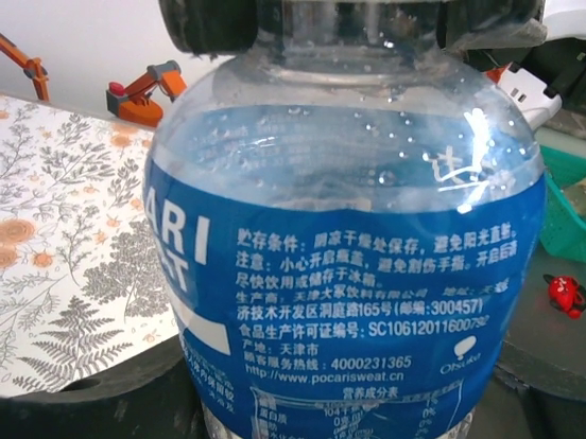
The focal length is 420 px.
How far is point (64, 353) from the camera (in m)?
0.421
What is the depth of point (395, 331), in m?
0.061
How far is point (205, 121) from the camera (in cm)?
6.2
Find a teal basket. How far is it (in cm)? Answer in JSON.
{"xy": [567, 238], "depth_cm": 74.6}
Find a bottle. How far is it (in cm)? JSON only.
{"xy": [345, 182], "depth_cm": 5.6}
